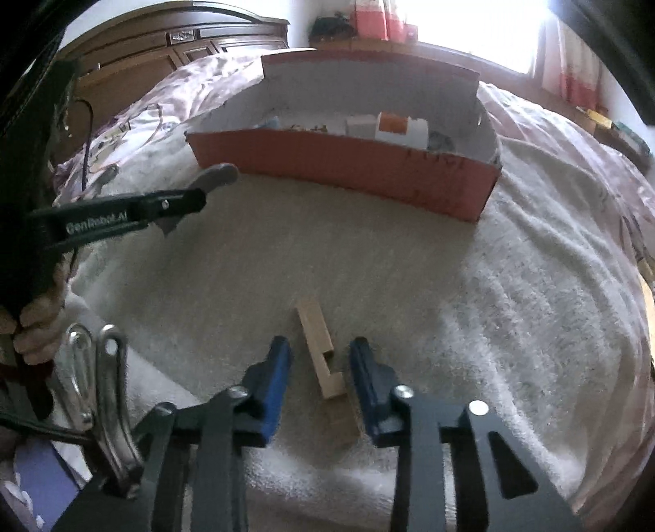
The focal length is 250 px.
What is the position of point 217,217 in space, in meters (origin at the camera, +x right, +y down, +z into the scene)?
(-0.081, -0.051, 0.189)

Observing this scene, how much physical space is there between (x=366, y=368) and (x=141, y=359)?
0.133 m

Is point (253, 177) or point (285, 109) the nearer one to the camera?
point (253, 177)

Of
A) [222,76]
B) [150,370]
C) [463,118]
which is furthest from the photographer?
[222,76]

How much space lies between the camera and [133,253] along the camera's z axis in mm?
182

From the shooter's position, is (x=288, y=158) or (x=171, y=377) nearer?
(x=171, y=377)

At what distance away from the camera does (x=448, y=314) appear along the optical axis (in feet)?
0.417

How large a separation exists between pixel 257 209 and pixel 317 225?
0.171 feet

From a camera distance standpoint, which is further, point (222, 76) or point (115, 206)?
point (222, 76)

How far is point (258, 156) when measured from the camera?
0.190 metres

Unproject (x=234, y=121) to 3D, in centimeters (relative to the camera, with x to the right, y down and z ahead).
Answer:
(-10.1, -19.5, 25.1)

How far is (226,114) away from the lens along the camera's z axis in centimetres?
23.4

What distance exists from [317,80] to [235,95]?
105 mm

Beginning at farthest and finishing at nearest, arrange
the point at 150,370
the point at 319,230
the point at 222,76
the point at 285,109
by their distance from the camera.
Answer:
1. the point at 222,76
2. the point at 285,109
3. the point at 319,230
4. the point at 150,370

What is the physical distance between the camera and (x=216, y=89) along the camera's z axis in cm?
48.9

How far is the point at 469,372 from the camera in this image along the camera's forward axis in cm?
10.8

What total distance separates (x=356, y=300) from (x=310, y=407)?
0.063 meters

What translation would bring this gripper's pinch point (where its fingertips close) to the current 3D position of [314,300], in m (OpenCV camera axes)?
(-0.002, -0.026, 0.002)

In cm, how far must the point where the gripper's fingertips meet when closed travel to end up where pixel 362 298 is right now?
3.7

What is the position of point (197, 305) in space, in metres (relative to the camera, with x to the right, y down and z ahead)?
(-0.076, 0.016, 0.148)

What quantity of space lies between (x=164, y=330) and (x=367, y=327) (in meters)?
0.128

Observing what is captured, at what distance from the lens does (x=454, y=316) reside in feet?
0.412

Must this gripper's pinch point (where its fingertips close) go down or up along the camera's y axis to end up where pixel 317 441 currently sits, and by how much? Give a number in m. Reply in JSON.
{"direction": "down", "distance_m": 0.040}

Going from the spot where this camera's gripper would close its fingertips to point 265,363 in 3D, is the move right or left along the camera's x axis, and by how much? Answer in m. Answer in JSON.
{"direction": "left", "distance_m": 0.022}

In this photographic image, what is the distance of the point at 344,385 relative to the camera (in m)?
0.109

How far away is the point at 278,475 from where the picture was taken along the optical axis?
0.082m
